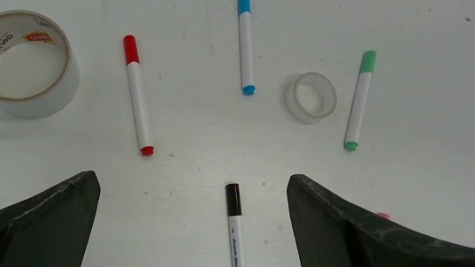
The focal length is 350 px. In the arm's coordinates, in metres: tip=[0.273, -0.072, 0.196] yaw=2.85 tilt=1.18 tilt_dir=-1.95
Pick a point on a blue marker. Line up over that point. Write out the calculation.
Blue marker: pixel (244, 41)
Where the gripper would land: (157, 214)
Offset right in the picture ≈ 0.082 m
Offset up in the picture ≈ 0.181 m
Picture right, in the arm's axes = (cos(yaw), sin(yaw)) = (cos(2.85), sin(2.85)) = (-0.958, 0.287)
Picture up, in the arm's axes = (-sin(yaw), cos(yaw)) = (-0.287, -0.958)
Move = offset right · picture right + offset up · picture up = 0.082 · (-0.958, 0.287) + 0.181 · (-0.287, -0.958) = (-0.131, -0.150) m
Target = tip + move = (0.273, -0.072) + (-0.131, -0.150) = (0.142, -0.222) m
Length of the move = √((-0.131)² + (-0.150)²) = 0.199 m
Lined up before moving (within 0.02 m)? 0.199 ≥ 0.02, so no
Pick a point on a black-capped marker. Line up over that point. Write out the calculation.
Black-capped marker: pixel (236, 248)
Where the gripper would land: (157, 214)
Offset right in the picture ≈ 0.073 m
Offset up in the picture ≈ -0.029 m
Picture right, in the arm's axes = (cos(yaw), sin(yaw)) = (cos(2.85), sin(2.85)) = (-0.958, 0.287)
Picture up, in the arm's axes = (-sin(yaw), cos(yaw)) = (-0.287, -0.958)
Move = offset right · picture right + offset up · picture up = 0.073 · (-0.958, 0.287) + (-0.029) · (-0.287, -0.958) = (-0.062, 0.049) m
Target = tip + move = (0.273, -0.072) + (-0.062, 0.049) = (0.211, -0.023) m
Length of the move = √((-0.062)² + 0.049²) = 0.079 m
Lined up before moving (within 0.02 m)? 0.079 ≥ 0.02, so no
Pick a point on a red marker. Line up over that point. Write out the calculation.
Red marker: pixel (138, 95)
Where the gripper would land: (157, 214)
Offset right in the picture ≈ -0.024 m
Offset up in the picture ≈ 0.113 m
Picture right, in the arm's axes = (cos(yaw), sin(yaw)) = (cos(2.85), sin(2.85)) = (-0.958, 0.287)
Picture up, in the arm's axes = (-sin(yaw), cos(yaw)) = (-0.287, -0.958)
Move = offset right · picture right + offset up · picture up = -0.024 · (-0.958, 0.287) + 0.113 · (-0.287, -0.958) = (-0.009, -0.115) m
Target = tip + move = (0.273, -0.072) + (-0.009, -0.115) = (0.264, -0.187) m
Length of the move = √((-0.009)² + (-0.115)²) = 0.115 m
Lined up before moving (within 0.02 m)? 0.115 ≥ 0.02, so no
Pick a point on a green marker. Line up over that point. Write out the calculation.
Green marker: pixel (359, 100)
Where the gripper would land: (157, 214)
Offset right in the picture ≈ 0.213 m
Offset up in the picture ≈ 0.126 m
Picture right, in the arm's axes = (cos(yaw), sin(yaw)) = (cos(2.85), sin(2.85)) = (-0.958, 0.287)
Picture up, in the arm's axes = (-sin(yaw), cos(yaw)) = (-0.287, -0.958)
Move = offset right · picture right + offset up · picture up = 0.213 · (-0.958, 0.287) + 0.126 · (-0.287, -0.958) = (-0.240, -0.060) m
Target = tip + move = (0.273, -0.072) + (-0.240, -0.060) = (0.033, -0.132) m
Length of the move = √((-0.240)² + (-0.060)²) = 0.247 m
Lined up before moving (within 0.02 m)? 0.247 ≥ 0.02, so no
